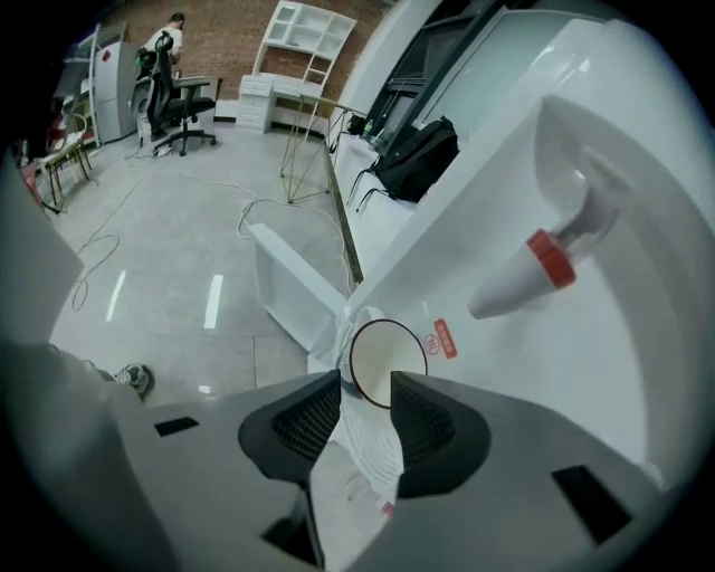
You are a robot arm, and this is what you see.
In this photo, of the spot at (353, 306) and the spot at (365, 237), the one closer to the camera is the spot at (353, 306).
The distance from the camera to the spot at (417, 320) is 181 mm.
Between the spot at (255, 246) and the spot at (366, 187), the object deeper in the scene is the spot at (366, 187).
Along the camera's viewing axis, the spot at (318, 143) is 2252 mm out.
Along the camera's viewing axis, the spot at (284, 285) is 443 mm out.
